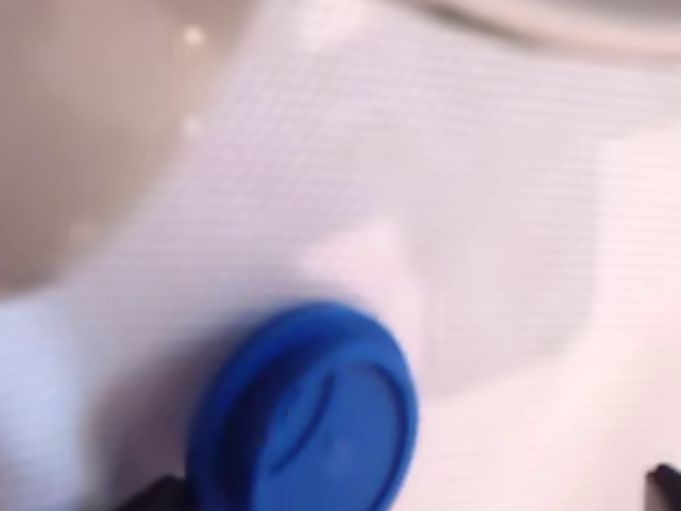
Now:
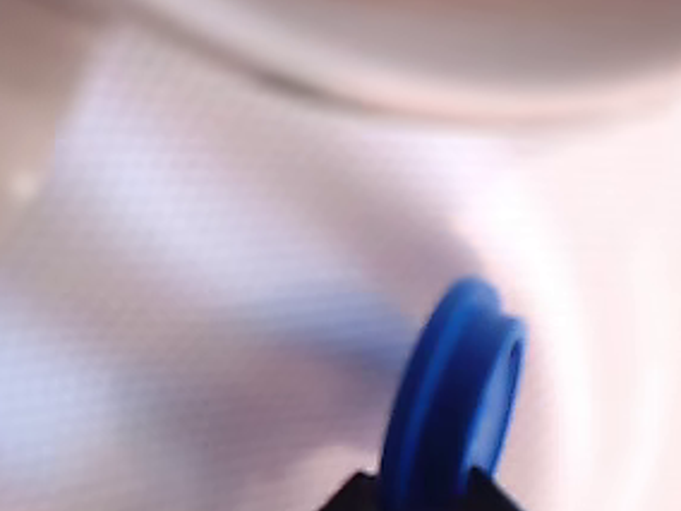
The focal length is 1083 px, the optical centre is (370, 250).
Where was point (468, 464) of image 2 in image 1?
moved
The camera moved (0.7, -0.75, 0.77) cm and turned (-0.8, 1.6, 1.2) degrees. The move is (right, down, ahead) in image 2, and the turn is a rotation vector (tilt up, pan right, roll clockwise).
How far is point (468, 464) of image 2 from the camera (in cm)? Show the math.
Same point in image 1: it moved, so can't triangulate
Depth by eye: about 12.3 cm
